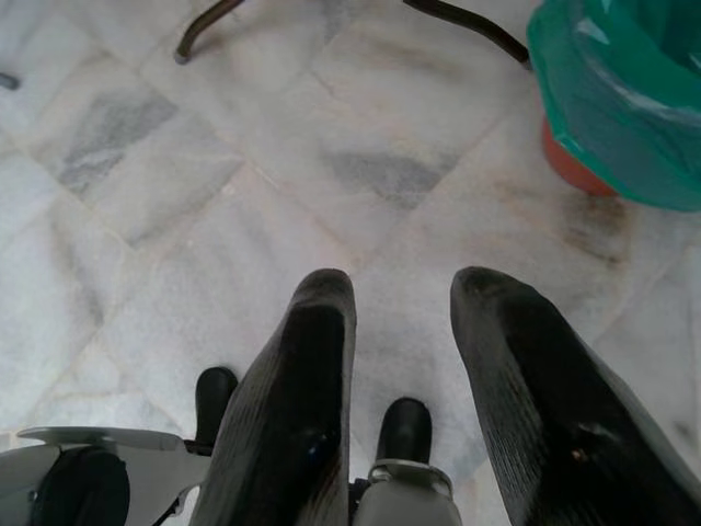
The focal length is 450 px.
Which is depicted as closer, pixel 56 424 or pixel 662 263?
pixel 662 263

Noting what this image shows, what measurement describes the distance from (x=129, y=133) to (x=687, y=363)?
99.2 cm

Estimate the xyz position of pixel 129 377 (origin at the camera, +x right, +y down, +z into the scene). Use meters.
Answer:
(-0.362, 0.196, 0.719)

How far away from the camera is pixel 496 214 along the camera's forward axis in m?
0.685

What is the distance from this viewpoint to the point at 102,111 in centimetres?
86.1

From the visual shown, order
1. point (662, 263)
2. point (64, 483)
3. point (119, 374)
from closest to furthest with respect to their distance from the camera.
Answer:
point (64, 483), point (662, 263), point (119, 374)

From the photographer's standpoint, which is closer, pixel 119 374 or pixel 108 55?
pixel 119 374

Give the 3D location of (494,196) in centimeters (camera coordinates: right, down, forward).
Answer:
(22.5, -9.5, 69.0)

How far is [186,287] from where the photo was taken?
736 millimetres

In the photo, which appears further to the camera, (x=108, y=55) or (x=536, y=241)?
(x=108, y=55)

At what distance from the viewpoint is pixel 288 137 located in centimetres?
77.0

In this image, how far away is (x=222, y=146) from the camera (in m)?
0.789

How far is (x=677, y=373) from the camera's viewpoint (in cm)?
60.9

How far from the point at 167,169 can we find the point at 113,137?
0.146 meters

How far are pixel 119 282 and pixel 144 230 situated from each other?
9.8cm

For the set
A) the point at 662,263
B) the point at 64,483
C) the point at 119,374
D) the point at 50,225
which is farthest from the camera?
the point at 50,225

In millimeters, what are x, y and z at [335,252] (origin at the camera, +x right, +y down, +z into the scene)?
(-24, -8, 710)

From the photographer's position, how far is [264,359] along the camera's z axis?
0.227ft

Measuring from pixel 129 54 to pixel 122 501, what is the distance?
0.848 meters

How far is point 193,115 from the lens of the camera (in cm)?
81.8

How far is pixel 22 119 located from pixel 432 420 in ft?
3.190

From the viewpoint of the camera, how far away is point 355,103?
764 millimetres

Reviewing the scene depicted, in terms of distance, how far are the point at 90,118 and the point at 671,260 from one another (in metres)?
1.041
